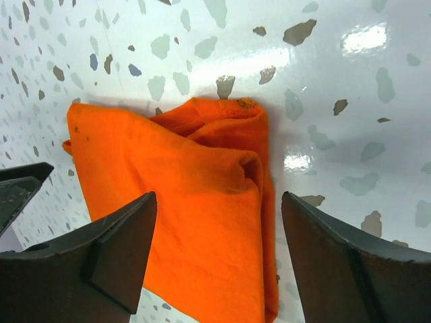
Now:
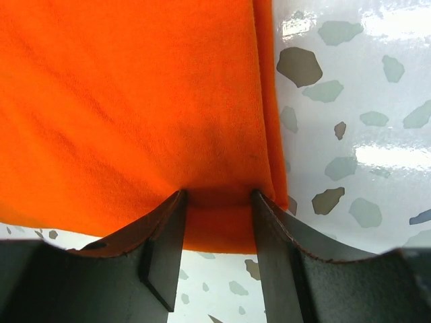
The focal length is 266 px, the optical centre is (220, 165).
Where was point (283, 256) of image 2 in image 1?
on the gripper
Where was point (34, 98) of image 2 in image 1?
hidden
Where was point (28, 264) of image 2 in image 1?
on the gripper
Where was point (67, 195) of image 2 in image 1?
hidden
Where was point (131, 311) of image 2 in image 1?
on the gripper
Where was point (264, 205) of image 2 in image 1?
on the gripper
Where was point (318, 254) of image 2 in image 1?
on the gripper
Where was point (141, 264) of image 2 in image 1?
on the gripper
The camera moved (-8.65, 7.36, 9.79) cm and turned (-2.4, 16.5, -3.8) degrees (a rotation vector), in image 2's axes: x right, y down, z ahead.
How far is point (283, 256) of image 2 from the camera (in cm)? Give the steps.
Match in image 1: it moves with the camera, so can't triangulate
Depth ≈ 7.7 cm
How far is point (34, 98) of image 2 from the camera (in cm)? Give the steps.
Match in image 1: hidden, so can't triangulate
Depth ≈ 15.8 cm
